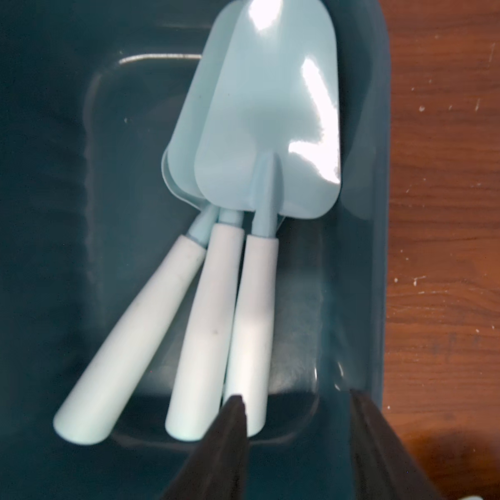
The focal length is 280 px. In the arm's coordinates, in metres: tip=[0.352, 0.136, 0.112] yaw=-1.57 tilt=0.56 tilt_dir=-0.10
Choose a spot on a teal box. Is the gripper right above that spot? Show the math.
Teal box: pixel (6, 217)
Spot straight below the gripper: (278, 348)
Gap right in the image ≈ -0.130 m
Gap up in the image ≈ 0.067 m
Image right, in the arm's axes = (cos(yaw), sin(yaw)) = (cos(-1.57), sin(-1.57)) = (0.001, -1.000)
Image up, in the arm's axes = (-sin(yaw), cos(yaw)) = (1.000, 0.001)
Move = gap right × image right + gap up × image up = -0.130 × (0.001, -1.000) + 0.067 × (1.000, 0.001) = (0.067, 0.130) m
Goal = tip + move = (0.352, 0.136) + (0.067, 0.130) = (0.419, 0.266) m
Length of the move = √(0.067² + 0.130²) = 0.146 m
Lined up (within 0.02 m)? 0.146 ≥ 0.02, so no
